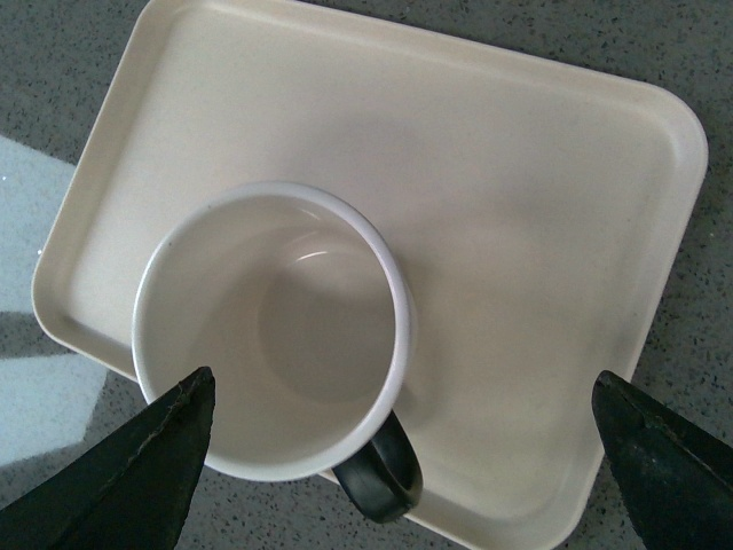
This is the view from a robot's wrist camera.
### how far is the mug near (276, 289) in front of gripper along the direction its pointing
Measure in m. Tell me briefly.
Roughly 0.126 metres ahead of the tips.

### Should the jaws be shifted right to match up with the mug?
No

